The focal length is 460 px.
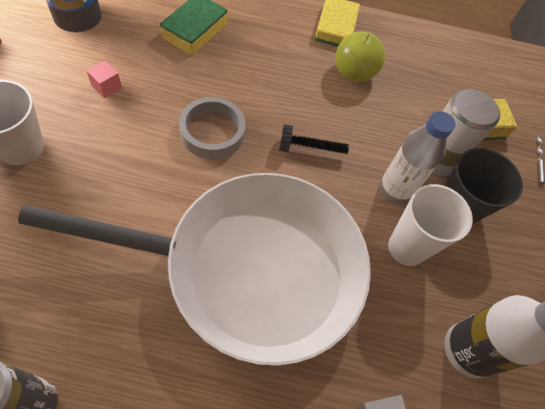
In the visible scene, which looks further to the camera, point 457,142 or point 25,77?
point 25,77

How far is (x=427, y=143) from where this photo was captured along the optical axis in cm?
54.0

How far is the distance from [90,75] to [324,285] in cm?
44.4

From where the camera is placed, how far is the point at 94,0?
71.8 centimetres

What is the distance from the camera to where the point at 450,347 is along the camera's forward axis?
0.546 m

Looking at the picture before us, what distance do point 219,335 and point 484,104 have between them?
0.440 metres

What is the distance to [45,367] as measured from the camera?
0.500m

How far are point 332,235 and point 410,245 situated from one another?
0.328 feet

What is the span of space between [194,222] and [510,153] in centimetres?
50.2

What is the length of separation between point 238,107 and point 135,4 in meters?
0.293

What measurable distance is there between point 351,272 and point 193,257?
0.648ft

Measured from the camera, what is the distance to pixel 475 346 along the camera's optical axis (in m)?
0.494

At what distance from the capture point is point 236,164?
0.650 metres

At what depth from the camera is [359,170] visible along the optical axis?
0.669m

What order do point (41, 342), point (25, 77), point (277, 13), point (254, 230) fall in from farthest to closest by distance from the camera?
1. point (277, 13)
2. point (25, 77)
3. point (254, 230)
4. point (41, 342)

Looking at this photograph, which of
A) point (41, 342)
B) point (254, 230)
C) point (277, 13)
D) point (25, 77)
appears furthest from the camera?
point (277, 13)

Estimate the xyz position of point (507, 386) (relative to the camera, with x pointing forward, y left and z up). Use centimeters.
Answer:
(54.5, -28.0, -21.7)

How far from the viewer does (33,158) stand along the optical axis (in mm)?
615

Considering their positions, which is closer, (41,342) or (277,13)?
(41,342)

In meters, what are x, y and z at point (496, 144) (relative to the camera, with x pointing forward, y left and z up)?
(0.721, -0.353, 0.095)

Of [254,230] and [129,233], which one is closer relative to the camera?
[129,233]

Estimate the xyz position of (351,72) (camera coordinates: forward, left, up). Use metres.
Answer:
(0.712, -0.123, 0.205)

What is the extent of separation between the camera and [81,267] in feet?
1.826
